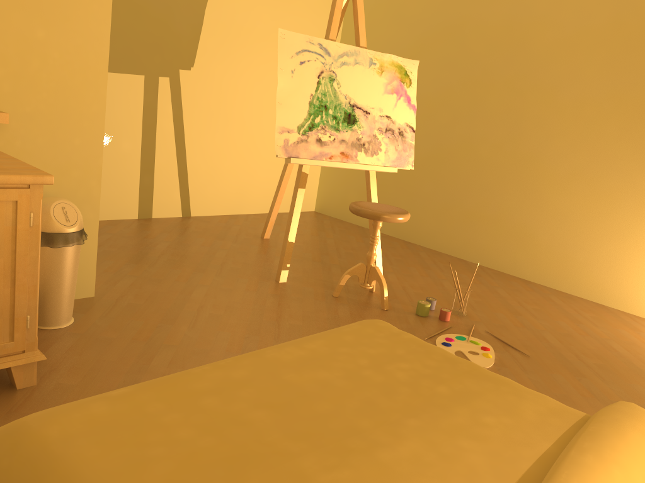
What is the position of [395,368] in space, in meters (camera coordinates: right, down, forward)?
(0.19, 0.33, 1.44)

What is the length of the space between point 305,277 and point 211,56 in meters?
2.06

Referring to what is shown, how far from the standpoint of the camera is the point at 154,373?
2.07m

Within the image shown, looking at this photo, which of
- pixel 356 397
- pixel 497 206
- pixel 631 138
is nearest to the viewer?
pixel 356 397

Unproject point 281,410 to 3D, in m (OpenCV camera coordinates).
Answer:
(-0.08, 0.35, 1.16)

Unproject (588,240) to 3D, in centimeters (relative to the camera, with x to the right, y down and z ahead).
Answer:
(190, -1, 399)

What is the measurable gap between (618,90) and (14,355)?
3868 mm

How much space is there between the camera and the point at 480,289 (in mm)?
3857

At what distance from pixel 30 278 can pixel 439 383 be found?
130cm

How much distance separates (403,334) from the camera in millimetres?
1665

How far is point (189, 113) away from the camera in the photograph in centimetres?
442

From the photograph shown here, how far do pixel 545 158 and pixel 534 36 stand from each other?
0.91 m

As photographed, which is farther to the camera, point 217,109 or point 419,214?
point 419,214

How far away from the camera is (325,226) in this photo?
5.12 meters

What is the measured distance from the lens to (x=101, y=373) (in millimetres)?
2014

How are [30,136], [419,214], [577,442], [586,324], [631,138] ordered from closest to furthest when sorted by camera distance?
[577,442] → [30,136] → [586,324] → [631,138] → [419,214]

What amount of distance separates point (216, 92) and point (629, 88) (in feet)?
9.95

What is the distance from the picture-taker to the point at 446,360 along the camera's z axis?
1538 millimetres

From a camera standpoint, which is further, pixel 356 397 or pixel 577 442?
pixel 356 397

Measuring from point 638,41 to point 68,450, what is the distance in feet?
13.4

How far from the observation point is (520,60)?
4.23m

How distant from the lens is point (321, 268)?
3775mm

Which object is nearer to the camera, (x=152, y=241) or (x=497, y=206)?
(x=152, y=241)
